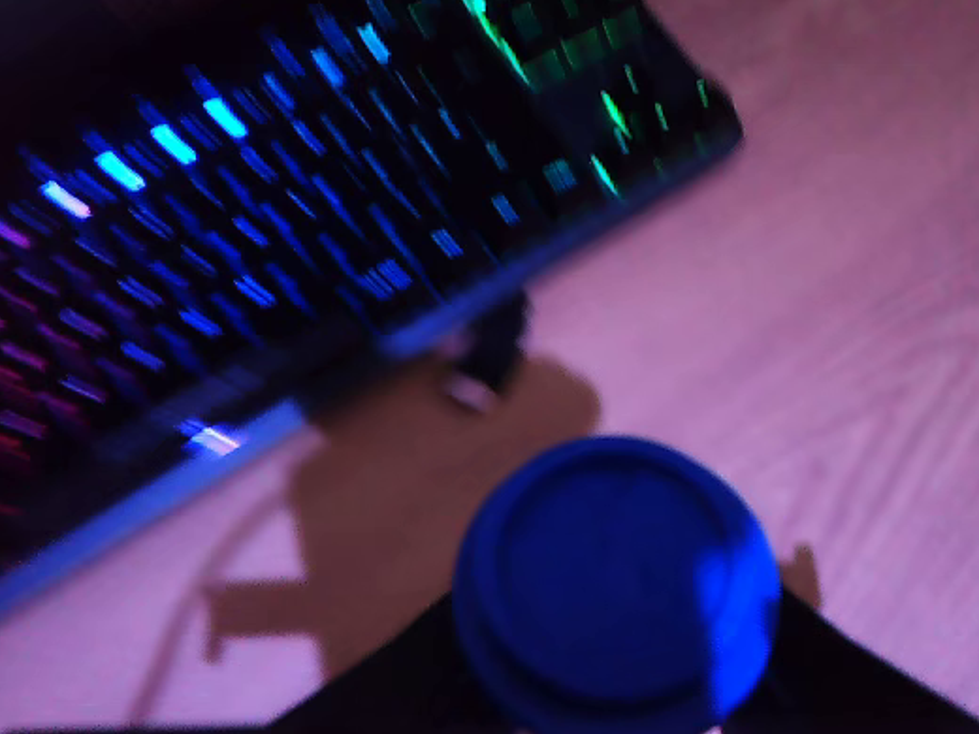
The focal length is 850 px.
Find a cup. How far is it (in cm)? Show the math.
Pixel: (616, 591)
Edge pixels: (499, 486), (732, 711)
Size in pixels = √((732 - 499)² + (711 - 486)²) = 324 px
Physical size ≈ 2.9 cm
Depth = focal length · physical size / size in pixels = 850 · 2.9 / 324 = 7.6 cm
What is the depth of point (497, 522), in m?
0.079
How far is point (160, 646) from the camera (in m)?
0.268
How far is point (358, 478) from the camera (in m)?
0.293
